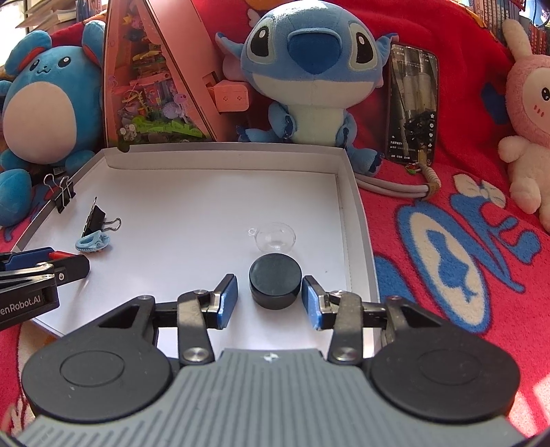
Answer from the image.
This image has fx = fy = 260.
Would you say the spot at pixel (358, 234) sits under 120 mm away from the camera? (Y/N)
N
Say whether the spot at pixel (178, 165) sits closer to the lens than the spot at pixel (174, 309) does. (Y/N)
N
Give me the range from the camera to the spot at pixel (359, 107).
About 291 mm.
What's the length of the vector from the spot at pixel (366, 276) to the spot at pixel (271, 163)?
Roughly 162 mm.
